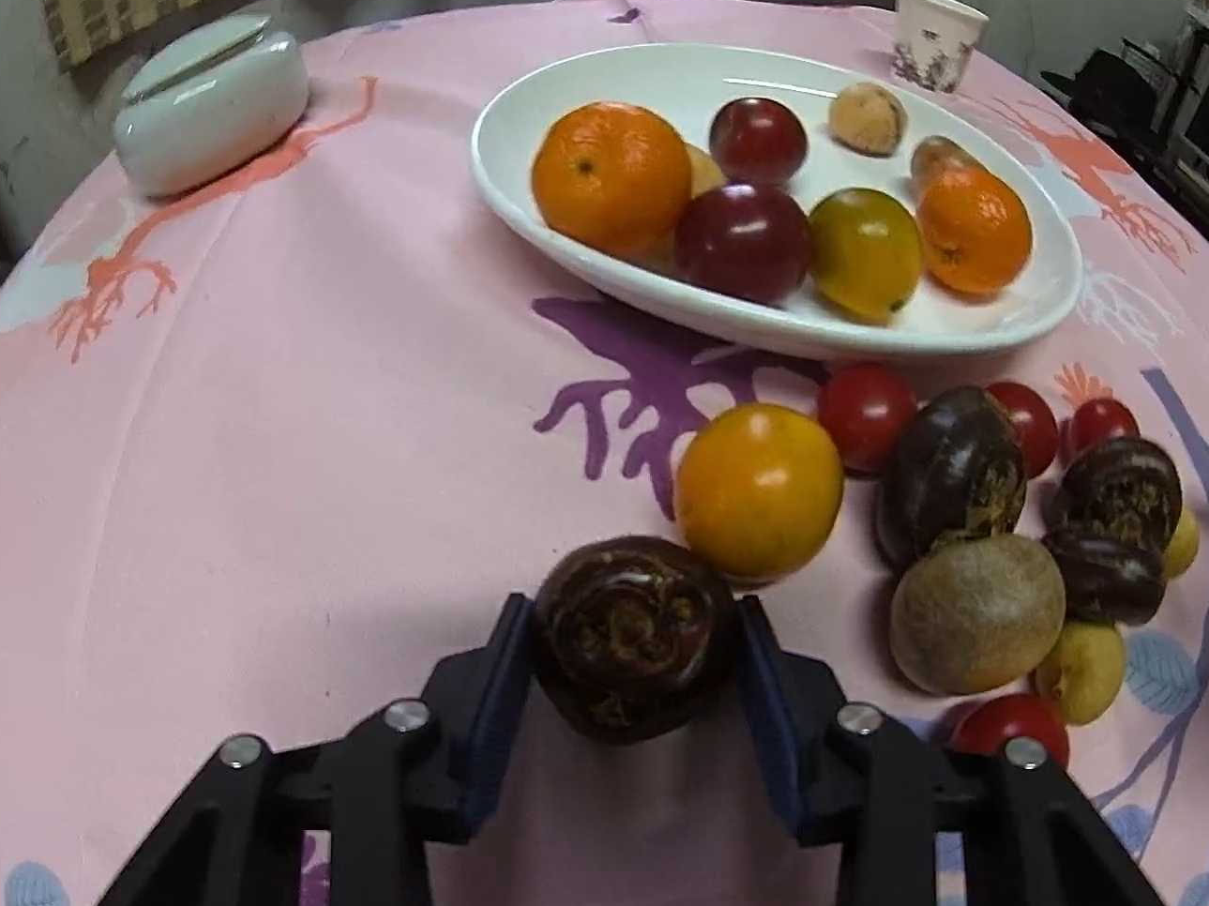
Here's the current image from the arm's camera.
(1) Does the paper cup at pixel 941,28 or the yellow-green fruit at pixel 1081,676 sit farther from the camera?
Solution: The paper cup
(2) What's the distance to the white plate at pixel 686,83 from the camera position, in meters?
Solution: Approximately 0.263 meters
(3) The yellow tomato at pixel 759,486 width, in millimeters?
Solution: Approximately 35 millimeters
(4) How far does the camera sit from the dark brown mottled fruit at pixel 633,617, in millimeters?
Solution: Approximately 103 millimeters
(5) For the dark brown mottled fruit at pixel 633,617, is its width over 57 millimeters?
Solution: Nope
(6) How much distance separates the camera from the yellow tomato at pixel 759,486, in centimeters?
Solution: Approximately 11.1 centimeters
